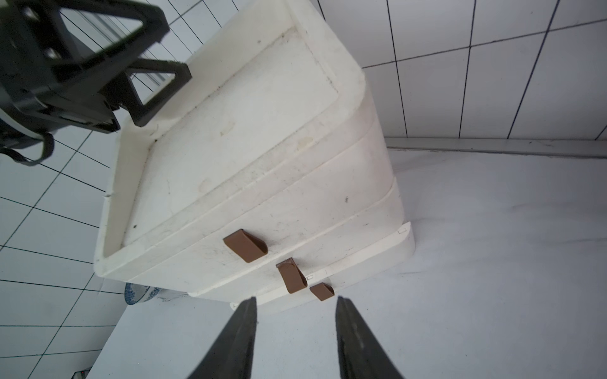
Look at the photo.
> wrist cam: the three-drawer chest at <295, 203> above or below the jaws' center line, how far
Answer in centimeters. Just the number. Positive means down.
-0.7
> Tell me the along-axis distance from the gripper's tips to the three-drawer chest at <295, 203>. Answer in centimeters. Just the number.
7.7
